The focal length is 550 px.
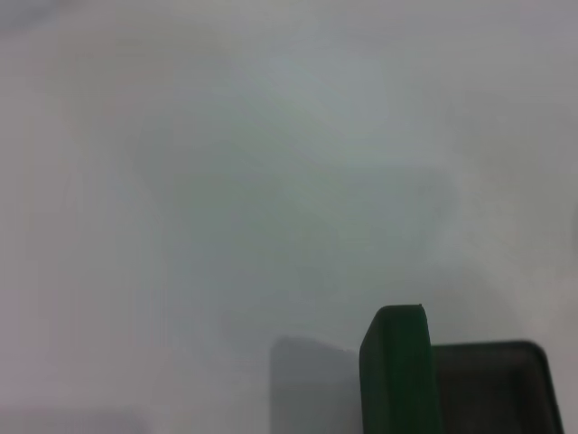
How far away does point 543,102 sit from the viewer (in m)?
0.37

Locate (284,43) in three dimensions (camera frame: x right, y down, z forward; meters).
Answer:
(0.001, -0.116, 0.364)

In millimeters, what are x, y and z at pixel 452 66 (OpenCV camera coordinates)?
(115, -103, 375)

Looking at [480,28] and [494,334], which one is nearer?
[494,334]

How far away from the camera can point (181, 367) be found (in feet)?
0.88

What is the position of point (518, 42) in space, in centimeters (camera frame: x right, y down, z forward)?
(16.6, -12.4, 39.1)

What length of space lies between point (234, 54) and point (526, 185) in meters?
0.20

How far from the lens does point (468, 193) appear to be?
1.072 ft

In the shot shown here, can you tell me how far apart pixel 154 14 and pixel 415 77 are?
0.17 meters

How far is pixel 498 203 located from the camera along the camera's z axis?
0.33 m

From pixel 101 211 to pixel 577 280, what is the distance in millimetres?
268

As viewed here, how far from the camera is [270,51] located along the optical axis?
36.0cm

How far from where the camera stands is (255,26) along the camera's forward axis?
36.7 cm

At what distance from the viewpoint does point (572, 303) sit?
0.31 meters

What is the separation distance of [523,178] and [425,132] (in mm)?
64

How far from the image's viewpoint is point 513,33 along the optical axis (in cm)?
39.5

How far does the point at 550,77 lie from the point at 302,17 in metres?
0.17

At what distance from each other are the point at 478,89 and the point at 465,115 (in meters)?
0.03

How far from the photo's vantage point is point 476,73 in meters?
0.37
